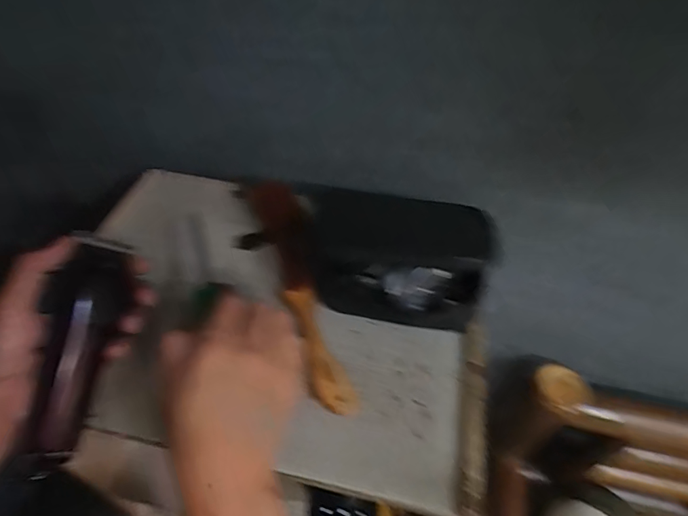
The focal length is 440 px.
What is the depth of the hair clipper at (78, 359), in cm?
33.7
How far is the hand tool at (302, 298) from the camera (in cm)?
43.7
